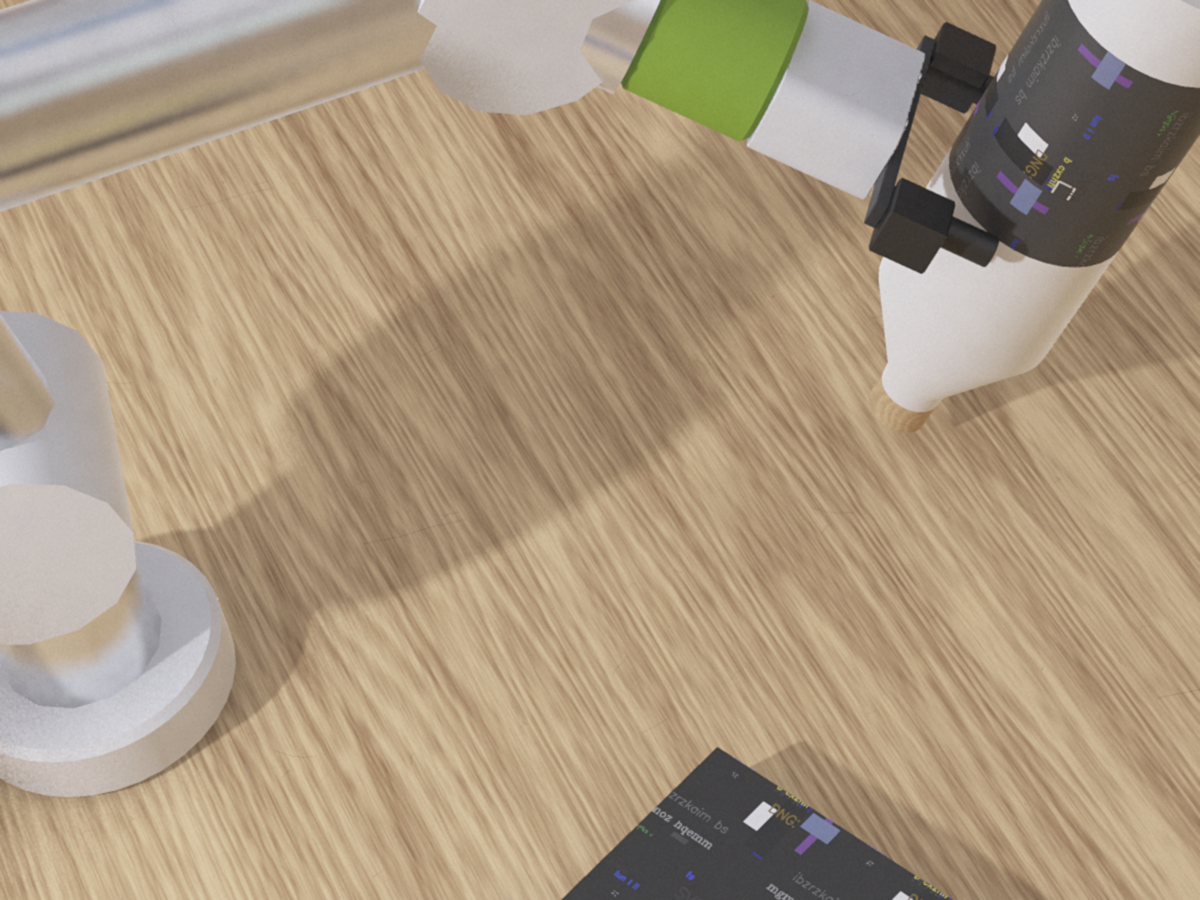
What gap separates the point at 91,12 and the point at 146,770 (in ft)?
1.222

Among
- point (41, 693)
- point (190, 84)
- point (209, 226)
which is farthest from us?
point (209, 226)

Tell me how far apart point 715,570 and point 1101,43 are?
335 mm

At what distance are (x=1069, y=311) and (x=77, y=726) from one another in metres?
0.489

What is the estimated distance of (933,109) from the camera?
174.5cm

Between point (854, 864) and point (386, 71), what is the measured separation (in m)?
0.392

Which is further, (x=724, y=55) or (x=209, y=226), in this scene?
(x=209, y=226)

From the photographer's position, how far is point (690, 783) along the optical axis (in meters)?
1.444

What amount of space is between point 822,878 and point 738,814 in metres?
0.051

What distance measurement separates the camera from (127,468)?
166.6 centimetres

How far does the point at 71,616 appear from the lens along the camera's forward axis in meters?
1.451

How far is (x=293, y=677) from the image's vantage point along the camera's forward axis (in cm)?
155.6

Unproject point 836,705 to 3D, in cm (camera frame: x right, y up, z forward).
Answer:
(10.7, -11.6, 149.2)

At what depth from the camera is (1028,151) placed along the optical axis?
1.408 meters

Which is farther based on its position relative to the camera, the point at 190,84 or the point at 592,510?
the point at 592,510

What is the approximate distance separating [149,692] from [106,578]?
0.096 meters

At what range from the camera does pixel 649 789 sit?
147.8 cm

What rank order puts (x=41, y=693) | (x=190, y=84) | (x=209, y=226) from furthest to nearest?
(x=209, y=226) → (x=41, y=693) → (x=190, y=84)

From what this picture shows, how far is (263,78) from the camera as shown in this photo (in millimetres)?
1367

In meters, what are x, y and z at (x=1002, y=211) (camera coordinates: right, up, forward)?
(0.175, 0.104, 1.431)

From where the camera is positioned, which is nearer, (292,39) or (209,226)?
(292,39)

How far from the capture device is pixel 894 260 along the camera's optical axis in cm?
142.8

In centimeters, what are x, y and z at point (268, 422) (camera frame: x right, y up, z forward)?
(-16.8, 1.4, 167.1)
